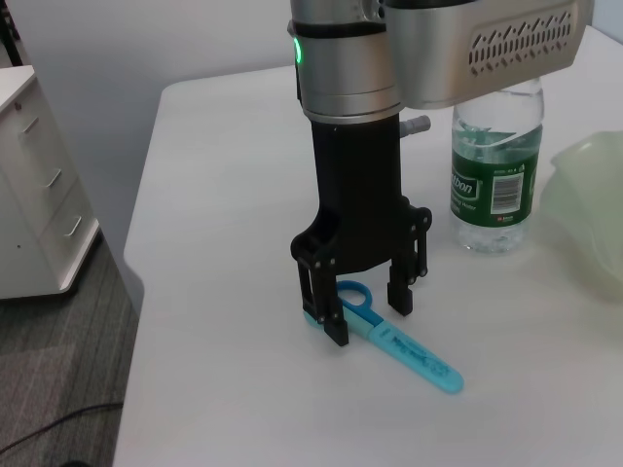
### what's the real distance the grey cabinet seen at column 39, row 195 to the spot at pixel column 452, row 44
Give it in cm. No need to be exact.
153cm

### Along the viewing direction, how far away is the grey cabinet seen at column 39, row 195, in cm? No need to be exact.
156cm

### Where along the depth axis is the bottle seen at column 495, row 170, counting from the camera, in cm? No need to be exact.
41cm

